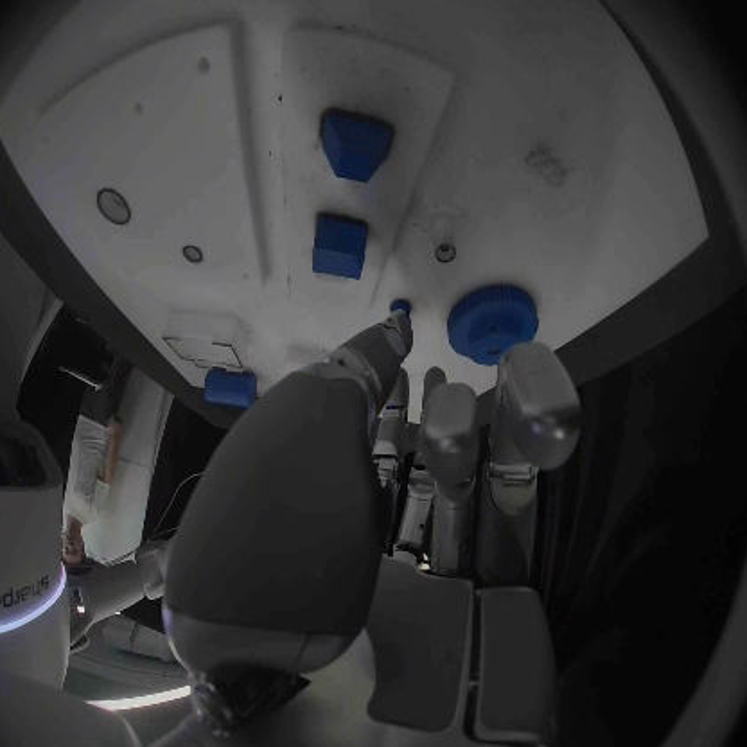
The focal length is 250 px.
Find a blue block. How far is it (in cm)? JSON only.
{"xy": [340, 243], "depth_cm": 9.0}
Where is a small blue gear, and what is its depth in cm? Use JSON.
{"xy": [489, 320], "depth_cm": 12.5}
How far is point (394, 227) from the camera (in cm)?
9.3
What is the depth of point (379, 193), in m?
0.08
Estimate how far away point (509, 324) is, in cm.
12.2
